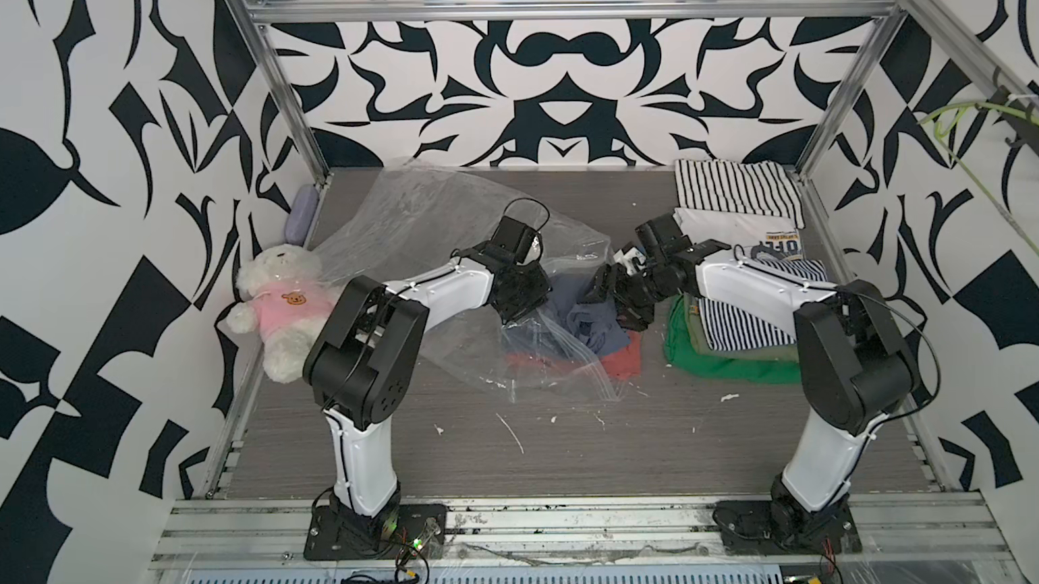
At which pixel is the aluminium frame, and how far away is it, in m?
(799, 564), 0.735 m
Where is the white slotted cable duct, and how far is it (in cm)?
(434, 583), 71.4 cm
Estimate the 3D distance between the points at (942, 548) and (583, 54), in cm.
100.3
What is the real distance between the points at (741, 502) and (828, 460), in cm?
24.5
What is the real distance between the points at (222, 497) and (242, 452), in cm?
6.5
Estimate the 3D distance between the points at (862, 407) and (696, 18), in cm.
76.1
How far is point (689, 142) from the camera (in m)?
1.211
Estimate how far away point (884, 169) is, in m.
1.001
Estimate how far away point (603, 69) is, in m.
1.072
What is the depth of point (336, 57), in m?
1.038
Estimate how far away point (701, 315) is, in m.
0.917
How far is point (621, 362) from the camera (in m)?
0.903
